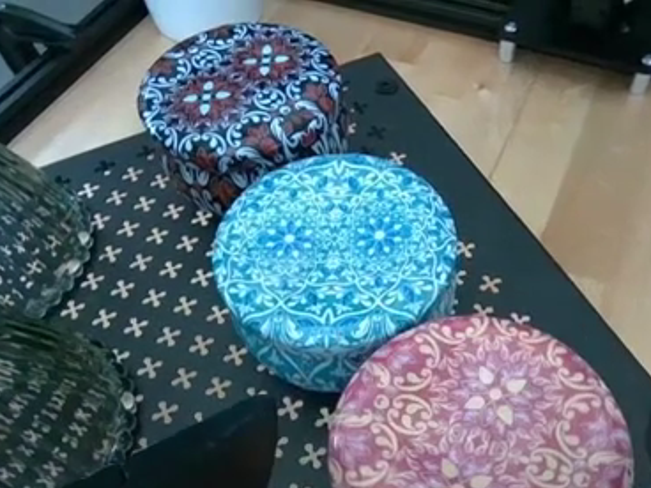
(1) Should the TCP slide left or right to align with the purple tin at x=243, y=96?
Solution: left
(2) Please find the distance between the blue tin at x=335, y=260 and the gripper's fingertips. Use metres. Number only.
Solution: 0.056
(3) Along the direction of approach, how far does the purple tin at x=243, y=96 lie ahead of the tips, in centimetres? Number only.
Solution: 8.4
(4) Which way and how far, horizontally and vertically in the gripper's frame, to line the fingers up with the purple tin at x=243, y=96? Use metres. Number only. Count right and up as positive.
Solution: (-0.059, 0.061)
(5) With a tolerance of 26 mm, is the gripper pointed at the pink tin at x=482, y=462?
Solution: Yes.
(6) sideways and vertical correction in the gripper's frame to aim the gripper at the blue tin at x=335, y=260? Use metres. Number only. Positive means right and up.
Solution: (-0.028, 0.021)
